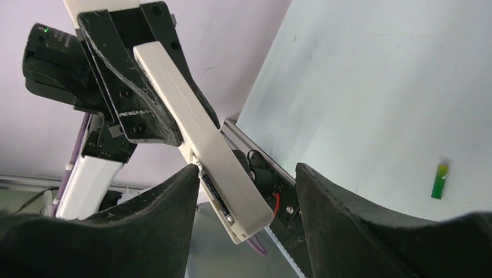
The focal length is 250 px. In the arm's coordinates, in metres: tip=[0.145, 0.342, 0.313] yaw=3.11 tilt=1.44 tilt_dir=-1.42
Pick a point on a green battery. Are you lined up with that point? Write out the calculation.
Green battery: pixel (441, 174)
Spot straight below the gripper: (247, 168)
Error right in the picture ~ 0.016 m
Error up in the picture ~ 0.050 m, after correcting for the viewing angle (in raw pixels, the point is below the landing spot)
Picture right, in the arm's axes = (cos(yaw), sin(yaw)) = (cos(3.11), sin(3.11)) = (-1.000, 0.032)
Picture up, in the arm's axes = (-sin(yaw), cos(yaw)) = (-0.032, -1.000)
Move = error right * picture right + error up * picture up = 0.016 * (-1.000, 0.032) + 0.050 * (-0.032, -1.000) = (-0.018, -0.049) m
Goal = tip + move = (0.145, 0.342) + (-0.018, -0.049) = (0.127, 0.293) m
Length of the move = sqrt((-0.018)**2 + (-0.049)**2) = 0.052 m
Lined up (within 0.02 m)? 0.052 >= 0.02, so no
